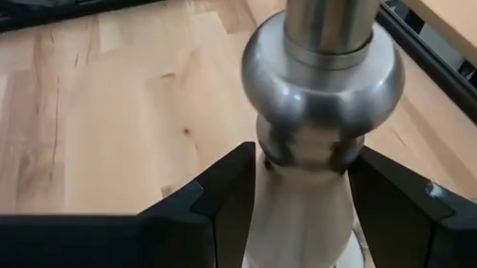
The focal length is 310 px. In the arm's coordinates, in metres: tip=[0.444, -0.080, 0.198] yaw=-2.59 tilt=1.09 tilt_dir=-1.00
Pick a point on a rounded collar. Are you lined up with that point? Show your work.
Rounded collar: at (321, 78)
Where the gripper would land, going straight down: below the picture
Error right in the picture ≈ 0.001 m
Error up in the picture ≈ -0.014 m (measured parallel to the ground, though from here the point appears above the landing spot)
Picture right, in the arm's axes = (cos(yaw), sin(yaw)) = (cos(-2.59), sin(-2.59)) = (-0.852, -0.524)
Picture up, in the arm's axes = (-sin(yaw), cos(yaw)) = (0.524, -0.852)
Move = error right × picture right + error up × picture up = 0.001 × (-0.852, -0.524) + (-0.014) × (0.524, -0.852) = (-0.008, 0.011) m
Goal = tip + move = (0.444, -0.080) + (-0.008, 0.011) = (0.436, -0.069) m
Length of the move = √((-0.008)² + 0.011²) = 0.014 m
Lined up (within 0.02 m)? 0.014 < 0.02, so yes
